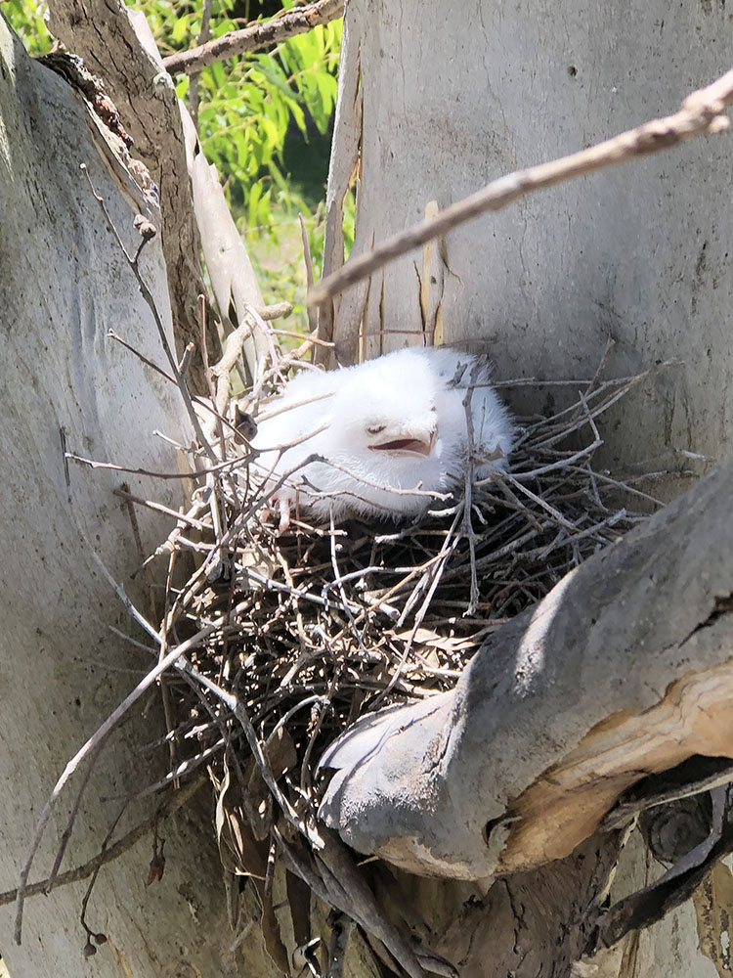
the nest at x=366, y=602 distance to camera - 0.816 m.
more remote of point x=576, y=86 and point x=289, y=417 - Point x=289, y=417.
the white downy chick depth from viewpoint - 0.950 m.
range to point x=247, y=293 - 1.129 m.
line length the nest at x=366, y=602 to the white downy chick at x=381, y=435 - 0.161 m.
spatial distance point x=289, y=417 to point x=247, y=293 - 0.168 m.
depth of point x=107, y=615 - 0.793 m.
